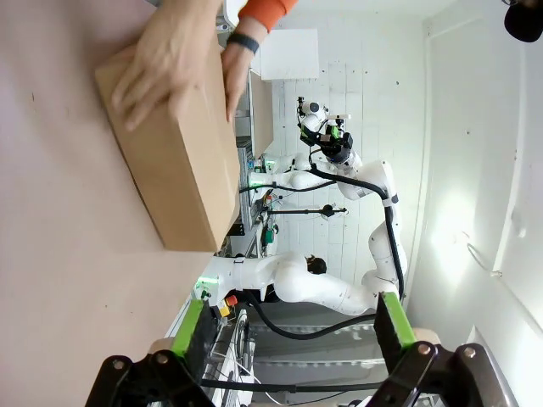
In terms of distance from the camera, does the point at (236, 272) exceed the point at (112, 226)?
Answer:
Yes
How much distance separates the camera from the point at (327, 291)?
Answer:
991 mm
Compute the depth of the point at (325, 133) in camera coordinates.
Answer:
857 mm
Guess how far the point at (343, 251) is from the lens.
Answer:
3543 mm
